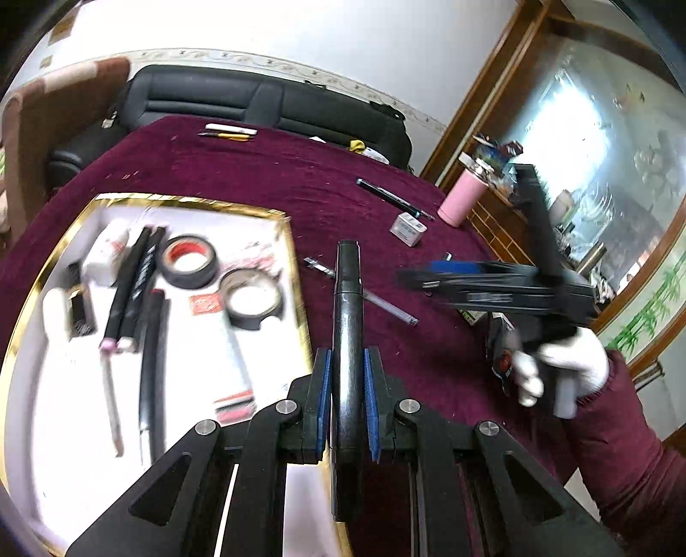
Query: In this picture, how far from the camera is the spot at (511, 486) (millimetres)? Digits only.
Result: 39
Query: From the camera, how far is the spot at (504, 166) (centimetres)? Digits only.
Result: 112.3
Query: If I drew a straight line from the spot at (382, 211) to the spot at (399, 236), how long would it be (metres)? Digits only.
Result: 0.081
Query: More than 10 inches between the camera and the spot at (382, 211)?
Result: Yes.
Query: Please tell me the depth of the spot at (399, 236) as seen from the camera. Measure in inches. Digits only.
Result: 16.4
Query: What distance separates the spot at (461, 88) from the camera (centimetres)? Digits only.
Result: 134.8
